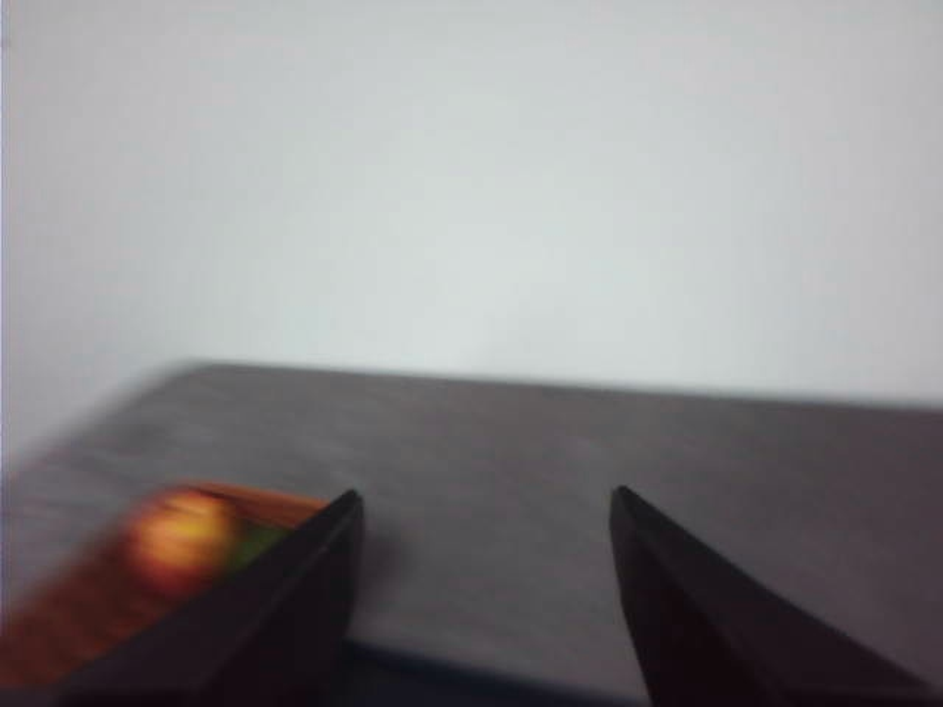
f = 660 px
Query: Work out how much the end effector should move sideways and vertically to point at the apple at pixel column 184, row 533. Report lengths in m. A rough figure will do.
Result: 0.22 left; 0.22 down
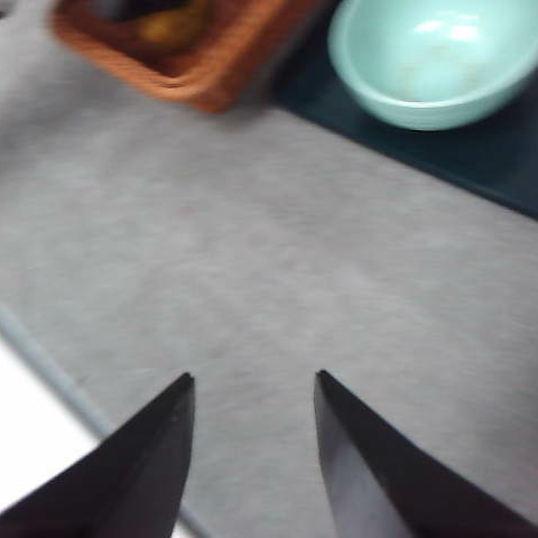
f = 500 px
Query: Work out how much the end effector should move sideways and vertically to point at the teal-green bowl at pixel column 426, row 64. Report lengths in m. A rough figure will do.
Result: 0.12 right; 0.08 up
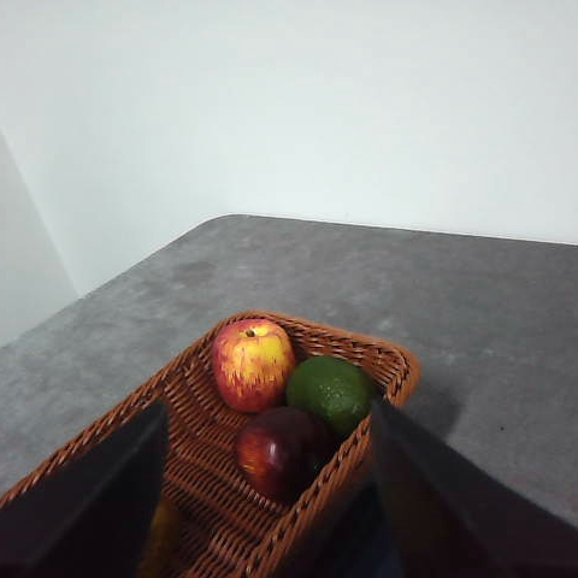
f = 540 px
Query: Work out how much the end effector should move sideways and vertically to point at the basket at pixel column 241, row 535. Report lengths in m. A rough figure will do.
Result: 0.02 left; 0.21 down
